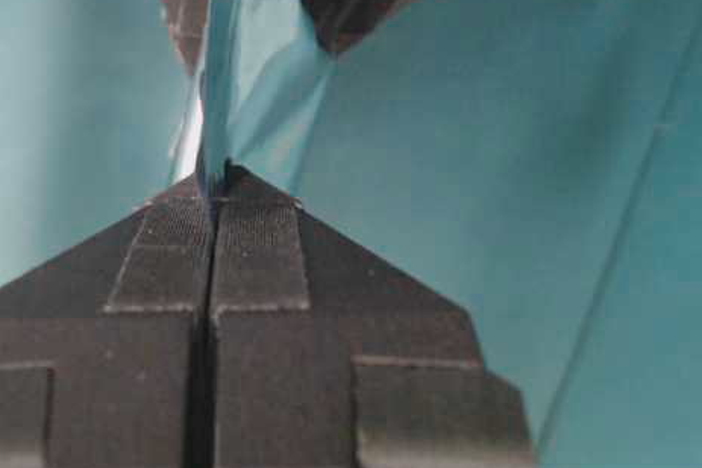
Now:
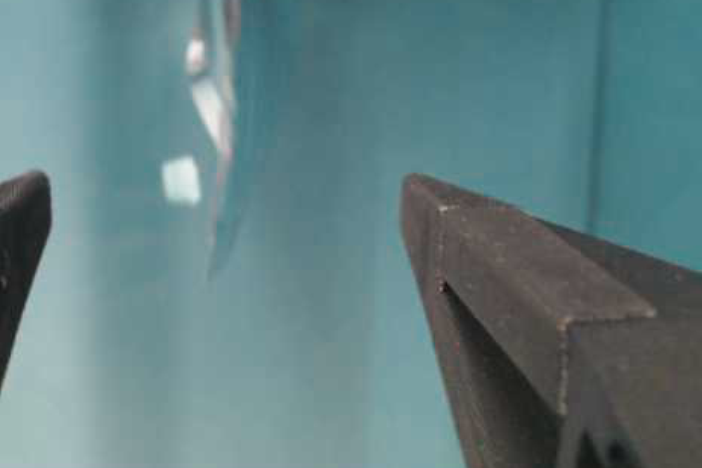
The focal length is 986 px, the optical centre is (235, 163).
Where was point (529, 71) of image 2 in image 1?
[552, 213]
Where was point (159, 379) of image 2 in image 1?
hidden
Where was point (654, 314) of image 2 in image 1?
on the gripper
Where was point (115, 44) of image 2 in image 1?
[92, 106]
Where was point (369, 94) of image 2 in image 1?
[370, 206]
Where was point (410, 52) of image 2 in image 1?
[427, 171]
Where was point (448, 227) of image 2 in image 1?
on the gripper
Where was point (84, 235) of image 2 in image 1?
hidden
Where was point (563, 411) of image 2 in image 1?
on the gripper
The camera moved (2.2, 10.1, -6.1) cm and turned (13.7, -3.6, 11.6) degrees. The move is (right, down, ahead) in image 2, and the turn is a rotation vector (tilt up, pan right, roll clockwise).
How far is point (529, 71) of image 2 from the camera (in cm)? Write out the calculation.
In image 1: (552, 213)
Lens distortion: small
With the camera's turn undone = (552, 213) rotated by (-13.7, 3.6, -11.6) degrees = (662, 383)
Parallax in y = 383 - 71 = 312 px
Pixels from centre = 383 - 163 = 220 px
Depth = (focal length * move down - pixels from centre * move ahead) / parallax = (986 * 10.1 - 220 * (-6.1)) / 312 = (9958.6 - (-1342)) / 312 = 11300.6 / 312 = 36.2 cm
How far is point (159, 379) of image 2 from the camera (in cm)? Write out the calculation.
In image 1: hidden, so can't triangulate
Estimated depth ~ 37.5 cm
